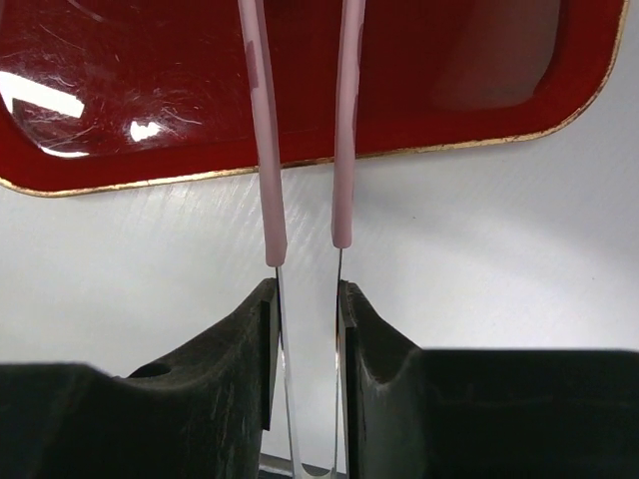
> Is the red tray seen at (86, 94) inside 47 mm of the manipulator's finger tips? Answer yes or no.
No.
